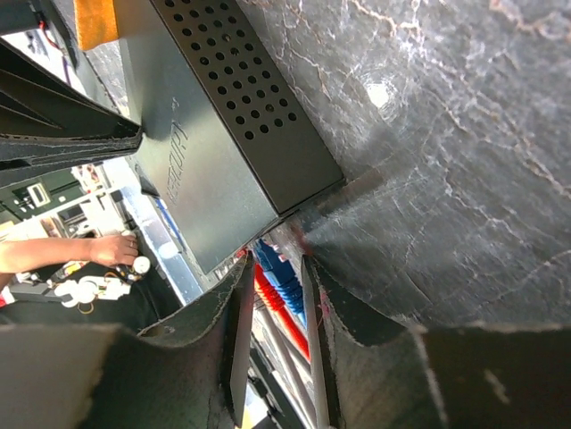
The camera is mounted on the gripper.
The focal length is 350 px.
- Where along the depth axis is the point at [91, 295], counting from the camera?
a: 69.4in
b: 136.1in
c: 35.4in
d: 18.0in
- c
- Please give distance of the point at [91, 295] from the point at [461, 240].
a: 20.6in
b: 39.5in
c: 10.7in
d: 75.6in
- b
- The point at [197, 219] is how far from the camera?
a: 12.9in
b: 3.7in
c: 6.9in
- c
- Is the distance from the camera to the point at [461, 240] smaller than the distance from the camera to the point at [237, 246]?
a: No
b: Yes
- b
